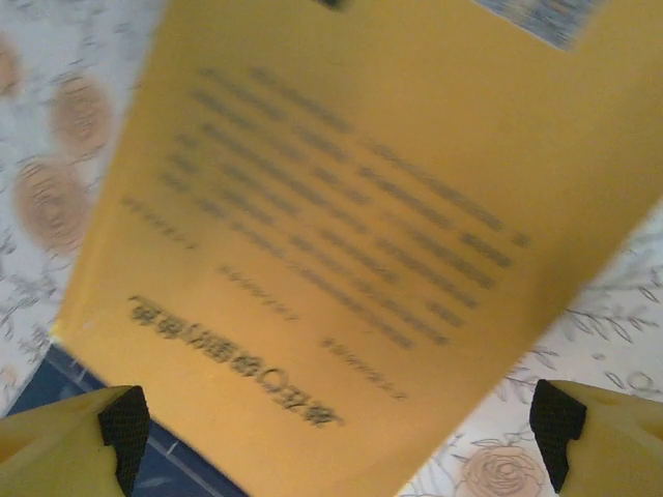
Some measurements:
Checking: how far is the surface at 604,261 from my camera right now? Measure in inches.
3.9 inches
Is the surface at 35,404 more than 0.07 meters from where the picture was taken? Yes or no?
yes
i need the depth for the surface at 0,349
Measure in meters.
0.193 meters
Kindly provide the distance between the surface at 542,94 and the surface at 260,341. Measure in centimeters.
10.7 centimeters
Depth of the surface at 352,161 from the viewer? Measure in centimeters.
11.2 centimeters
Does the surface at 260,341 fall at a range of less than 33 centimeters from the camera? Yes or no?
yes
